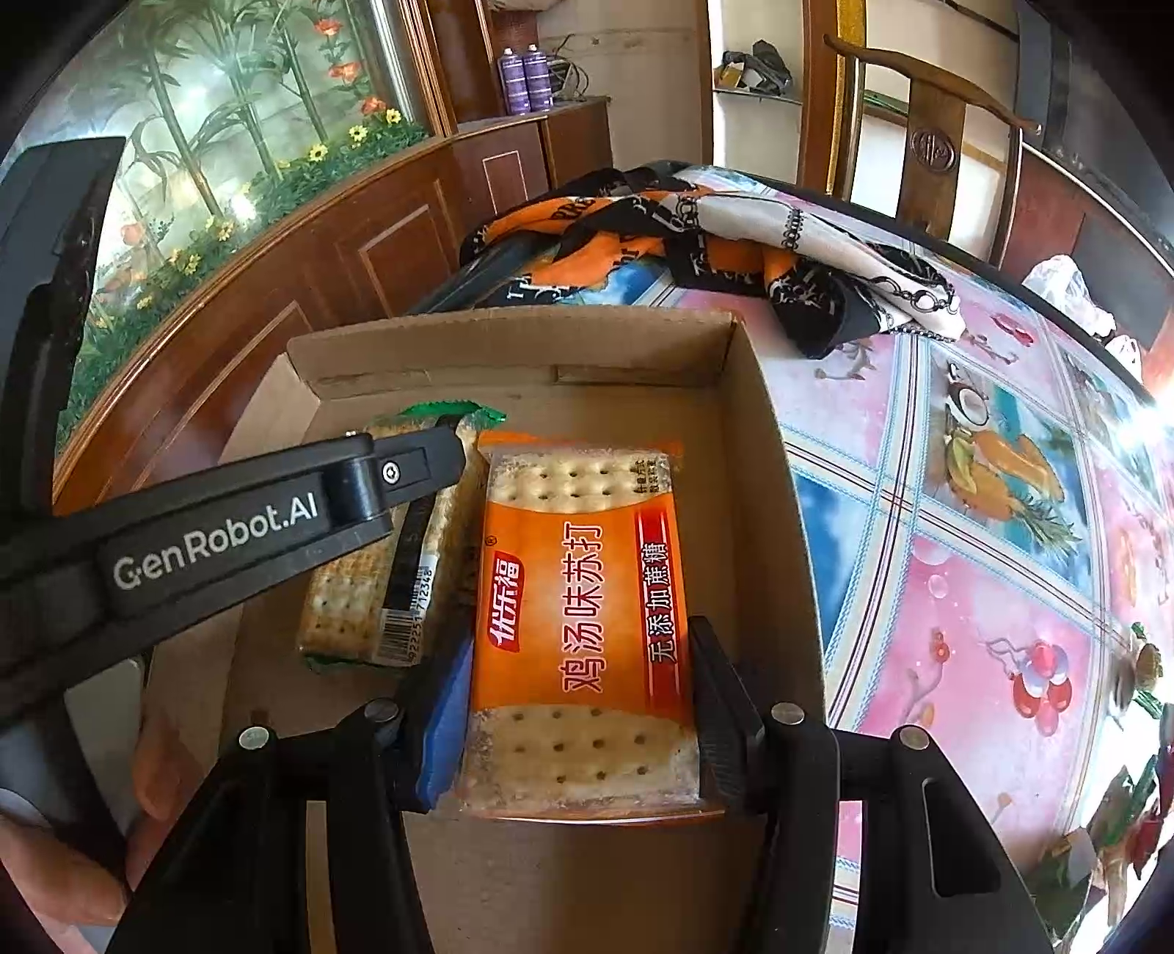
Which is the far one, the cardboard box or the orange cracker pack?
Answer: cardboard box
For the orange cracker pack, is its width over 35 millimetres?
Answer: Yep
